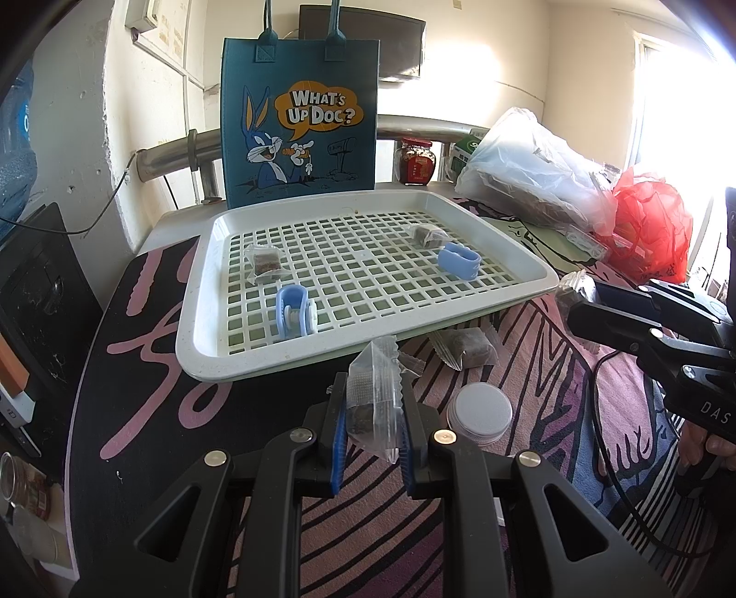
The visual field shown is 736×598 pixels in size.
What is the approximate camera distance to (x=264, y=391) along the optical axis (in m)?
0.16

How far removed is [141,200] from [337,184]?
0.36 m

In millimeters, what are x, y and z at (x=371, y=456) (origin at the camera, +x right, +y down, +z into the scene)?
(1, 79, 136)

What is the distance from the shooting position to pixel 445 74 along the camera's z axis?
1313 mm

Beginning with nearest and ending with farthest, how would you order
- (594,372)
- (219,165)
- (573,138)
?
(594,372), (219,165), (573,138)

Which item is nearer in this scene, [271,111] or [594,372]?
[594,372]

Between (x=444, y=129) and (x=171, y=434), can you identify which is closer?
(x=171, y=434)

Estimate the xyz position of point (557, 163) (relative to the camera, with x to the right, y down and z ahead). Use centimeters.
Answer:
(32.4, -25.2, 36.1)

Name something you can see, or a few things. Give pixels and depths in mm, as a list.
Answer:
- patterned cloth-covered table (152, 414): 135 mm
- white slotted tray (202, 349): 145 mm

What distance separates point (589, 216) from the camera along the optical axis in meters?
0.36

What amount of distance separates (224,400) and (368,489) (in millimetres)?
101

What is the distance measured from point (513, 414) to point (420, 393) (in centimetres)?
6.4

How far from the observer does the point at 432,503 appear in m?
0.12

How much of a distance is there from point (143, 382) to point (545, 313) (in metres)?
0.35

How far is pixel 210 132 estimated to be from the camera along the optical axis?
37.2 centimetres

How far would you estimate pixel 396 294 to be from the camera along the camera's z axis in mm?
227

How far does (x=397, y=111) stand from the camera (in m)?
1.41

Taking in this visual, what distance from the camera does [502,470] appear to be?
66mm
